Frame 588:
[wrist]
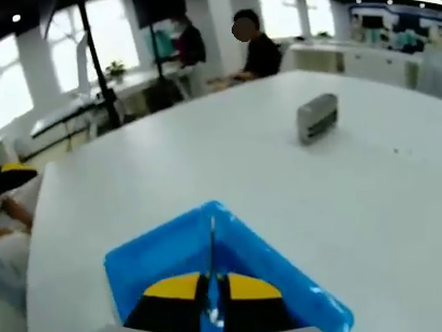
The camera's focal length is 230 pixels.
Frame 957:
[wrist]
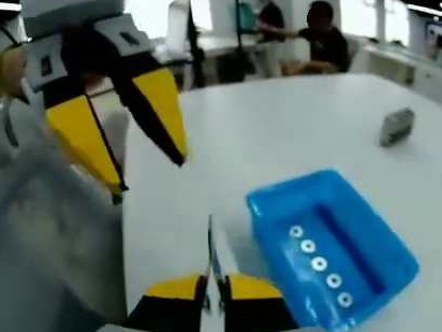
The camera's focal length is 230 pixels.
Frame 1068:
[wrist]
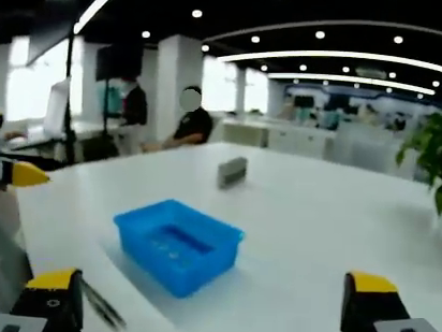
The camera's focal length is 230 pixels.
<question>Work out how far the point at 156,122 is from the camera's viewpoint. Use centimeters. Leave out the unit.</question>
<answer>422</answer>
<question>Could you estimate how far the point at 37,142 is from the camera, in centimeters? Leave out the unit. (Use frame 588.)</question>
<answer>314</answer>
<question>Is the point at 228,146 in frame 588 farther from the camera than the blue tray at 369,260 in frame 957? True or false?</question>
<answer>True.</answer>
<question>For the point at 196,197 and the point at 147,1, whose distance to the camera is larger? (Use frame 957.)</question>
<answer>point at 147,1</answer>
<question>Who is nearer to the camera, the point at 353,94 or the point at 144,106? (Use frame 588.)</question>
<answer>point at 353,94</answer>
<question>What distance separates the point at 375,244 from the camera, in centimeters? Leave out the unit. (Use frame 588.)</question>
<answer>19</answer>
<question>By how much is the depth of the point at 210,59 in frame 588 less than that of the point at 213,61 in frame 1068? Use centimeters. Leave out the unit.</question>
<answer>107</answer>
